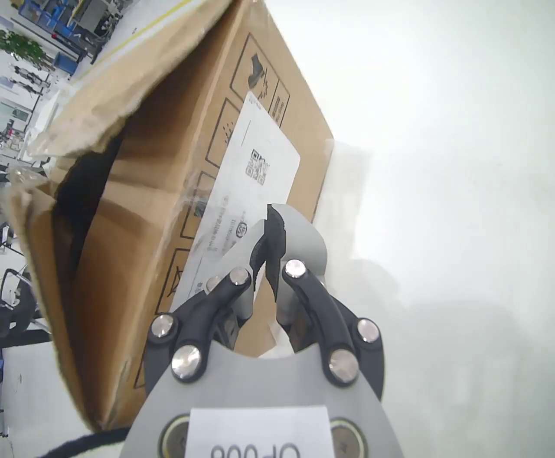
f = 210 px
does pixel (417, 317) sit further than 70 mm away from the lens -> yes
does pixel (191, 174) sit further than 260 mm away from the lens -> no
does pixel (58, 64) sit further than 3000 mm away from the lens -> yes
